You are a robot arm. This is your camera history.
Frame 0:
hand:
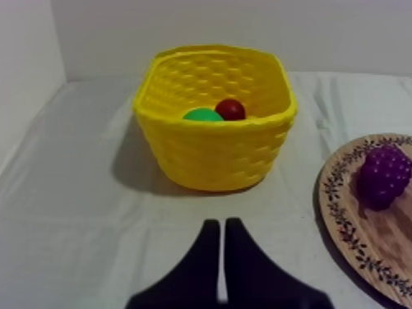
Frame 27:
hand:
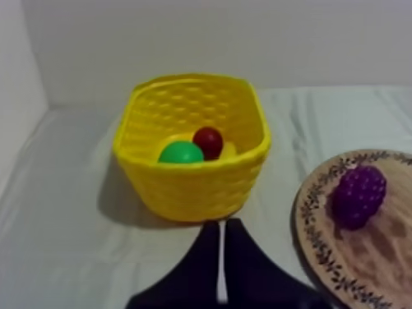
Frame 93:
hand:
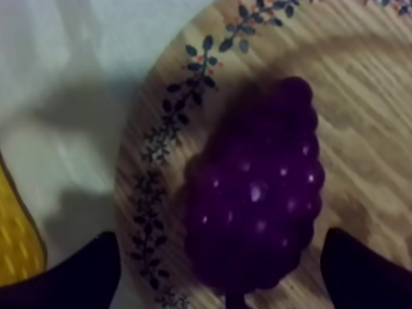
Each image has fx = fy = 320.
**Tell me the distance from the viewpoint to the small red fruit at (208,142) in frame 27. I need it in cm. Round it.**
47 cm.

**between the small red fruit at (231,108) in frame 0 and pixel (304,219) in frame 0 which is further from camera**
The small red fruit at (231,108) in frame 0.

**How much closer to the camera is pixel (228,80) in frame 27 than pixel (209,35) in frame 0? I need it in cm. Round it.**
13 cm.

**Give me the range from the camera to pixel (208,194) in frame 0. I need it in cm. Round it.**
38 cm.

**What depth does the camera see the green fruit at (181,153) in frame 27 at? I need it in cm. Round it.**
42 cm.

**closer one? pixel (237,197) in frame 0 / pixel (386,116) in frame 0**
Pixel (237,197) in frame 0.

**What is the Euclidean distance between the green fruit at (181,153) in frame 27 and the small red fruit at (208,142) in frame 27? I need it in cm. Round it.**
6 cm.

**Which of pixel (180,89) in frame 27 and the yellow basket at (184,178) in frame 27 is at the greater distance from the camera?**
Pixel (180,89) in frame 27.

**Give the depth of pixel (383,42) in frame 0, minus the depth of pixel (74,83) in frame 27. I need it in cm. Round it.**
-9 cm.

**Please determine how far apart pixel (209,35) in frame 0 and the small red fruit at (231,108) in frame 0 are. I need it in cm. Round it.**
26 cm.

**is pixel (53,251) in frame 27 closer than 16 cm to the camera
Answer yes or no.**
No.

